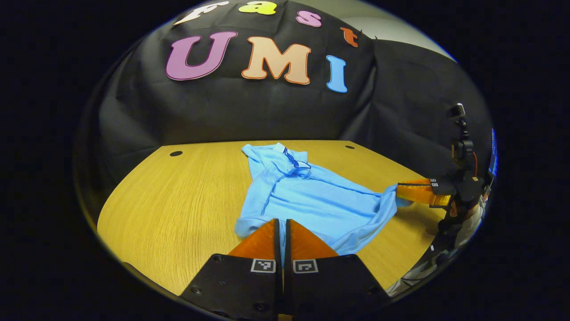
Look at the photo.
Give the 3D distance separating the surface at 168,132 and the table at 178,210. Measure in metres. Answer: approx. 0.52 m
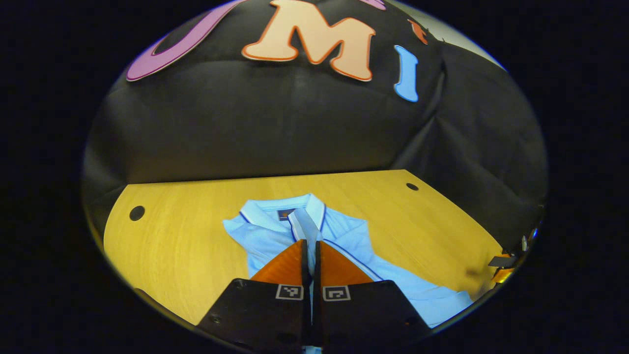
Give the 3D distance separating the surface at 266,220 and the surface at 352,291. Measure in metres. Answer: approx. 0.23 m
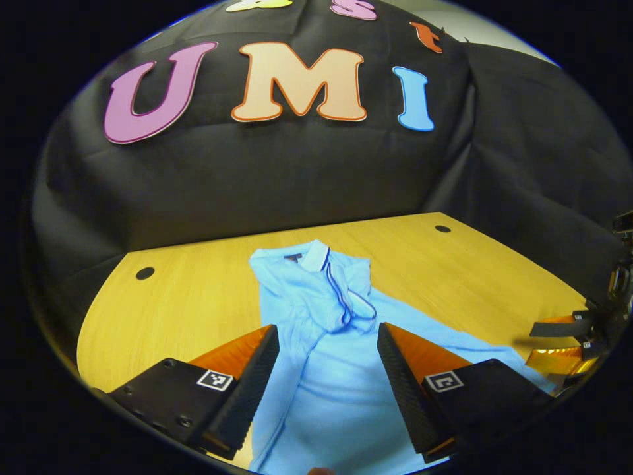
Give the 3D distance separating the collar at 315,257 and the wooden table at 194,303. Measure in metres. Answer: approx. 0.25 m
